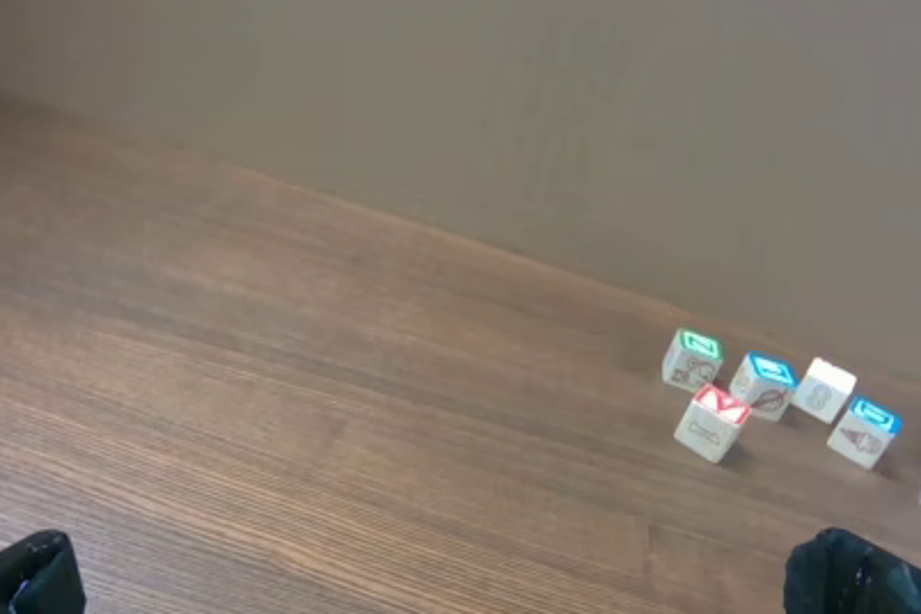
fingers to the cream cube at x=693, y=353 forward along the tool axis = 36.1 cm
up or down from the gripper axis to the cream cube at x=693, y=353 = down
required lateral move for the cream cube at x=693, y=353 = right
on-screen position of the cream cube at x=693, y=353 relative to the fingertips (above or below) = above
